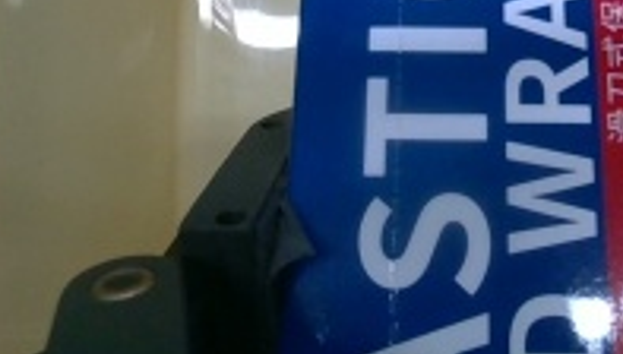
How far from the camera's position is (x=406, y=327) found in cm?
8.0

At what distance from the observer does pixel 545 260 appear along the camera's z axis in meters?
0.08

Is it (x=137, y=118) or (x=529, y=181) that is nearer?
(x=529, y=181)

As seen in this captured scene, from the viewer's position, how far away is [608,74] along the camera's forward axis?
8.1 centimetres

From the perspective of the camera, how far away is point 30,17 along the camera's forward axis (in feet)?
0.55

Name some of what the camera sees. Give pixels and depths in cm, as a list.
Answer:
- plastic wrap box (494,143): 8.2 cm

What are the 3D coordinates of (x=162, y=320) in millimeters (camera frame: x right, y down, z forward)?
(-13, 13, 68)

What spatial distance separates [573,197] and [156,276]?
47 millimetres

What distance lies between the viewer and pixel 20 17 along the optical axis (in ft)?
0.53

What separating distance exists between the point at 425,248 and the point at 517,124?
19 mm

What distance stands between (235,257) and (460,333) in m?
0.03

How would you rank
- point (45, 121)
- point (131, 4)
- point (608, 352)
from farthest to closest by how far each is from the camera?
point (131, 4), point (45, 121), point (608, 352)

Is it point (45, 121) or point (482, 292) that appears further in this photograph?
point (45, 121)

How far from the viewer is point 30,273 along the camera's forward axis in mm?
172

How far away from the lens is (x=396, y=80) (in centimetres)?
8.5

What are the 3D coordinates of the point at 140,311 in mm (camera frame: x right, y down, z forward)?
(-15, 12, 70)

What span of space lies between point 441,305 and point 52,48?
0.437 feet

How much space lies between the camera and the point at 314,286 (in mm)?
82
